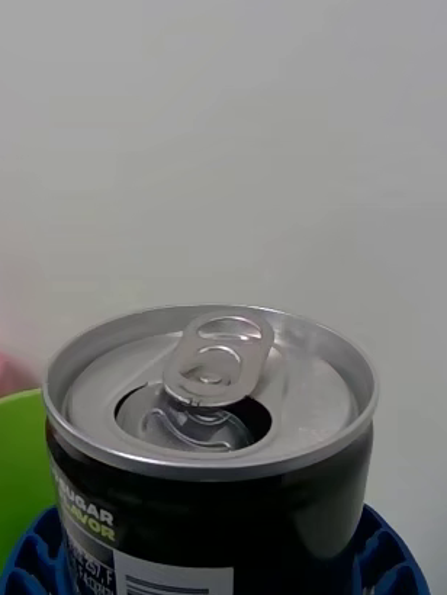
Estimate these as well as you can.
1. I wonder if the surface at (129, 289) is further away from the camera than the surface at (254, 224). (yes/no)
yes
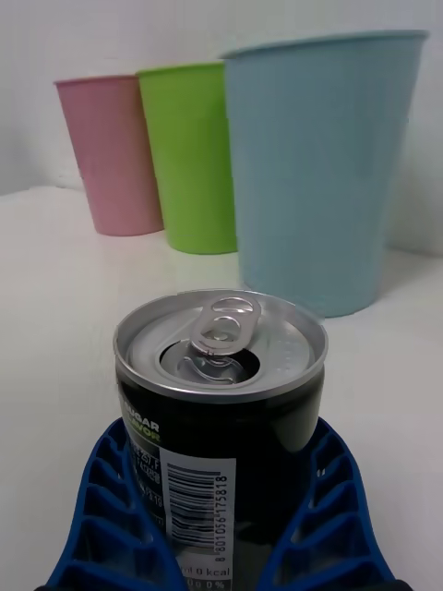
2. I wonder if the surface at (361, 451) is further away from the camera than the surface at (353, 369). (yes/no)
no
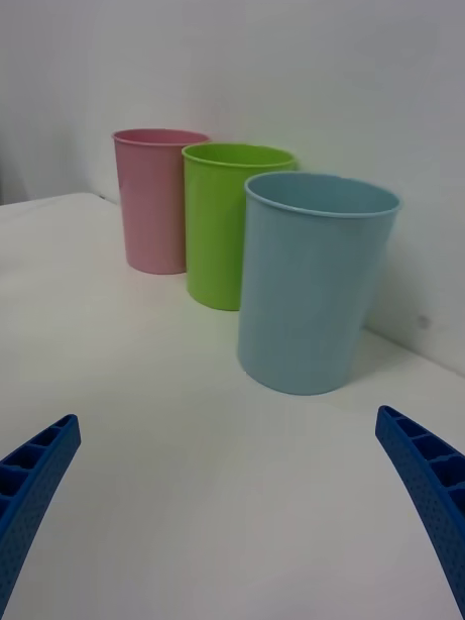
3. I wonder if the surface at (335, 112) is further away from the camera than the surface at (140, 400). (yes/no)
yes
